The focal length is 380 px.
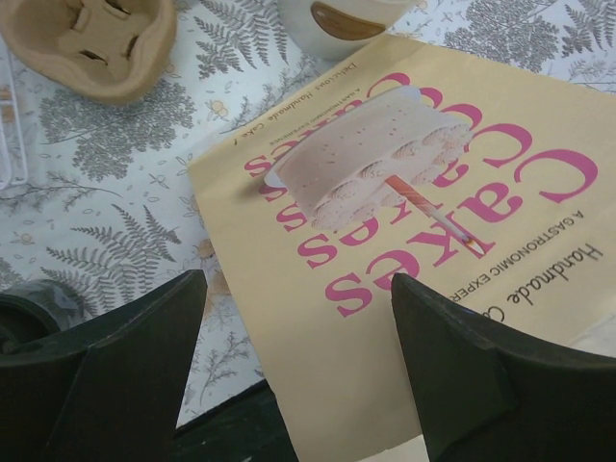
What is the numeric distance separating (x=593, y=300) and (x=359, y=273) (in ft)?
0.291

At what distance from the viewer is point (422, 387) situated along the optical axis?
0.112m

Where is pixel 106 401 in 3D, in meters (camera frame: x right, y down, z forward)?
(-0.039, 0.033, 0.075)

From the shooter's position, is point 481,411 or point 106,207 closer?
point 481,411

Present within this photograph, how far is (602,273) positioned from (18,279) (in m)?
0.427

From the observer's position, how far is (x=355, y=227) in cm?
19.7

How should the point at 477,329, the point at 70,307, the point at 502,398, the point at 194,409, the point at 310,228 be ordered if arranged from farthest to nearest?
the point at 194,409 > the point at 70,307 > the point at 310,228 > the point at 477,329 > the point at 502,398

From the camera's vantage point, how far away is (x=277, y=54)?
1.168 feet

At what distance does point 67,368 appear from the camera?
0.062 metres

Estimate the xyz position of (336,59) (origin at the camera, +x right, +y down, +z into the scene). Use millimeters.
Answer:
(34, -166, 356)

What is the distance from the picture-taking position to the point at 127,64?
1.004ft

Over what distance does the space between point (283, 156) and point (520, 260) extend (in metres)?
0.170

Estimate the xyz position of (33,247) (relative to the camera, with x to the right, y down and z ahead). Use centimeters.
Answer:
(-24.6, 1.2, 34.3)

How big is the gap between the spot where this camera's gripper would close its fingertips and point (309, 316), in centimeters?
2.9

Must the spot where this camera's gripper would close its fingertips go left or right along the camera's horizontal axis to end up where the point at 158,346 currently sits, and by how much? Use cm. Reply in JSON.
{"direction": "left", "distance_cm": 3.7}

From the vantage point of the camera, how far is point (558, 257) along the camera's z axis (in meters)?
0.146

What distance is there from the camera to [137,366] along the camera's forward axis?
0.291 ft

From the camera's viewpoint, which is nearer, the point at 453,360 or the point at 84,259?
the point at 453,360

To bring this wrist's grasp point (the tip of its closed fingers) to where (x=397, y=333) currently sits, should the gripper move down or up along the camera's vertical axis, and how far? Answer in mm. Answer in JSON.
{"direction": "down", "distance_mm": 22}

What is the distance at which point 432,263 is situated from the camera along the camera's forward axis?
0.166 m

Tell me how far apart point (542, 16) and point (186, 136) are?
396 mm

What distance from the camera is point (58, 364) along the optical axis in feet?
0.197

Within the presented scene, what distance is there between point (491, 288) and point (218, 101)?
0.964 ft

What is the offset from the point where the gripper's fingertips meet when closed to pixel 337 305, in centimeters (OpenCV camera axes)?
(1.8, 1.4, 2.0)

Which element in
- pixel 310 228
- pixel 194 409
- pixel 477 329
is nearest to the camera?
pixel 477 329

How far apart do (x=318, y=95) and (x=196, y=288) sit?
0.224m

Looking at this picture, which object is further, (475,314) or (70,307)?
(70,307)
